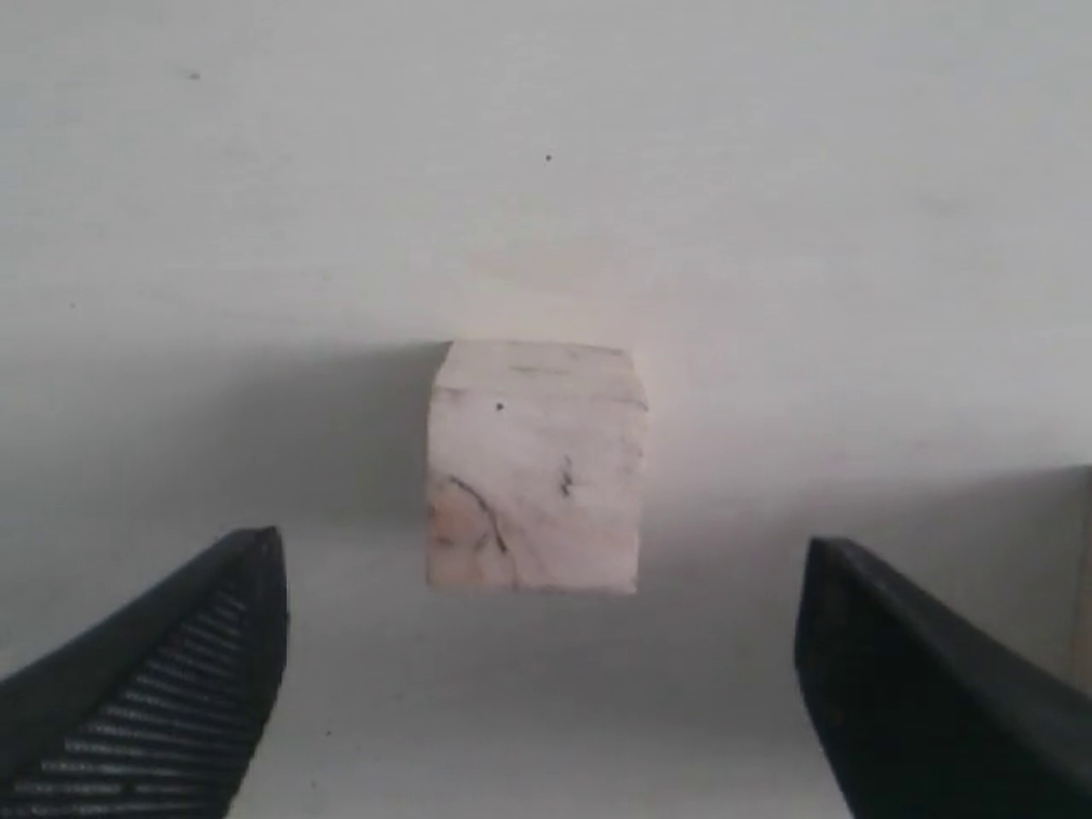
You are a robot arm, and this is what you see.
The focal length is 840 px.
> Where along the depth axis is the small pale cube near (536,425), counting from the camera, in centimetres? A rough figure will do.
15 cm
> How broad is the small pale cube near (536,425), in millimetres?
39 mm
